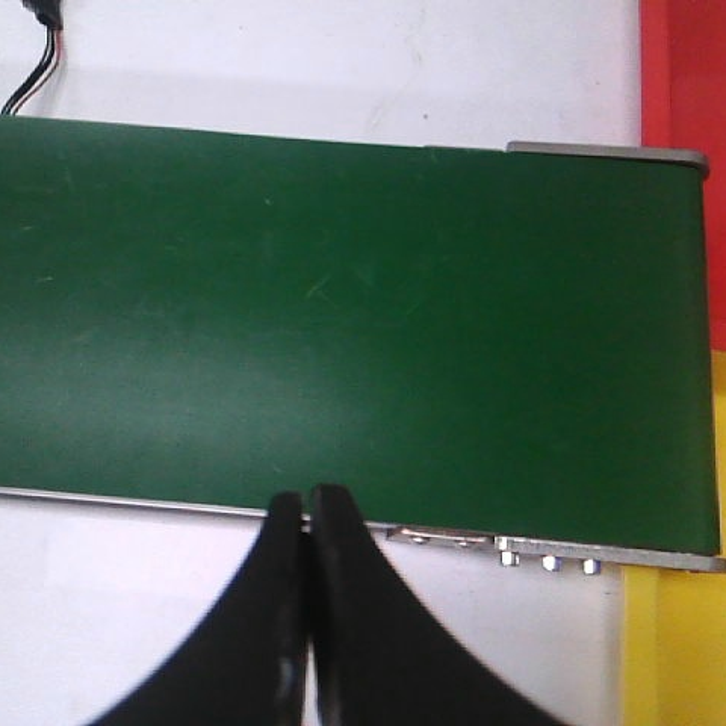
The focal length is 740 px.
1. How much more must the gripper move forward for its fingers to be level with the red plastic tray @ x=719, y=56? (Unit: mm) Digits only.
315
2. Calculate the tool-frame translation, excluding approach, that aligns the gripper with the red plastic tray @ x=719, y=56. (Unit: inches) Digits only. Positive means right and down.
(+8.1, -2.9)
